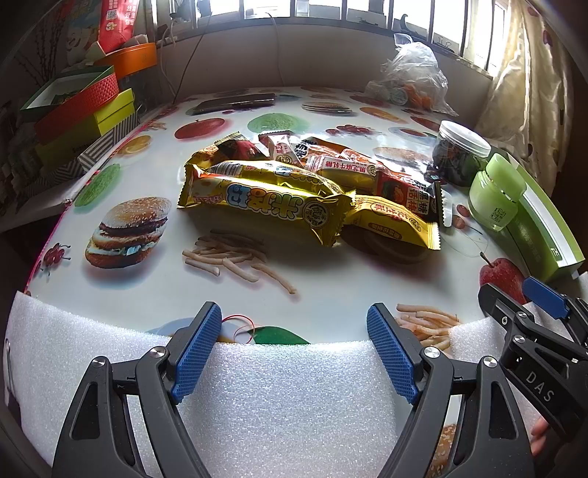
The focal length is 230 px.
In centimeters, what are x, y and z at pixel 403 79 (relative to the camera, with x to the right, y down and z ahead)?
(26.8, -40.5, 38.6)

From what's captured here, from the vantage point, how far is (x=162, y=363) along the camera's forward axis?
0.06 metres

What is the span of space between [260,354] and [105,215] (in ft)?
0.69

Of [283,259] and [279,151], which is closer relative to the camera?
[283,259]

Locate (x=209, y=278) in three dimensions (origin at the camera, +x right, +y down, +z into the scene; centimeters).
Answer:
(-5.2, 1.9, 13.5)

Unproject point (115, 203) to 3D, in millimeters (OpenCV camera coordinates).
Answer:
(-190, -47, 185)

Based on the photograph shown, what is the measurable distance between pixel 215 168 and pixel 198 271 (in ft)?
0.29

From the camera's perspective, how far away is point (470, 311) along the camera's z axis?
0.378ft

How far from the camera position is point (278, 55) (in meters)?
0.45

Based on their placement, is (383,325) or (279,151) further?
(279,151)

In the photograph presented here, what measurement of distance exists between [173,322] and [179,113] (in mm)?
443

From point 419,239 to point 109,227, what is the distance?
26.0cm

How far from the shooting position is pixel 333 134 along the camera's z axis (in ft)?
0.88

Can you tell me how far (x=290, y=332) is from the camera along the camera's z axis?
0.375 feet

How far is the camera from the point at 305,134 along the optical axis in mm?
264

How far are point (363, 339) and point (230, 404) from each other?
76 mm

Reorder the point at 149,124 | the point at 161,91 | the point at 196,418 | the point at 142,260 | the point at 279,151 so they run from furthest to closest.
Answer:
the point at 161,91 > the point at 149,124 > the point at 279,151 > the point at 142,260 > the point at 196,418

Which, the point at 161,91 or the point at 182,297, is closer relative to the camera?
the point at 182,297

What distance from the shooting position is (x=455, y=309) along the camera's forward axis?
11.8cm

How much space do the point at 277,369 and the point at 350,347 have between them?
0.124ft

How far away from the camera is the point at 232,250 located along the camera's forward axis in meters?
0.15

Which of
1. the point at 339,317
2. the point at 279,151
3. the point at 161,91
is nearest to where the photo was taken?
the point at 339,317

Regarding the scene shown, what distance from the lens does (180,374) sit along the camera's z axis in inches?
2.47
